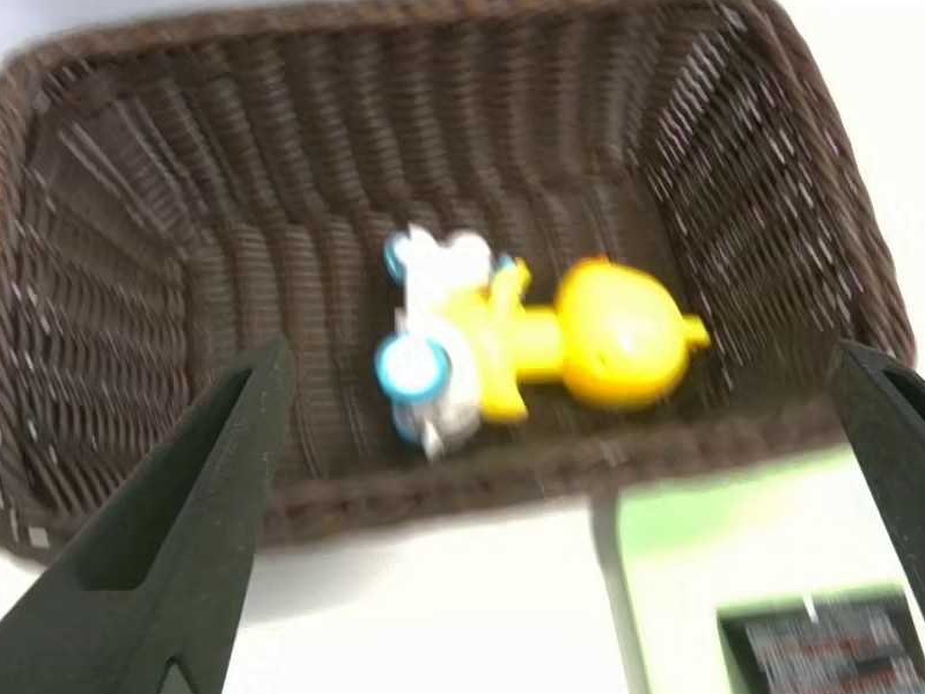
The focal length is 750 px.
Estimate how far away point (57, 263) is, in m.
0.262
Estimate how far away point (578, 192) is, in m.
0.367
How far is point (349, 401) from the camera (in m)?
0.325
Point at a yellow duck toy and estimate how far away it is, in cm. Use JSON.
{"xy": [607, 341], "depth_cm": 27.9}
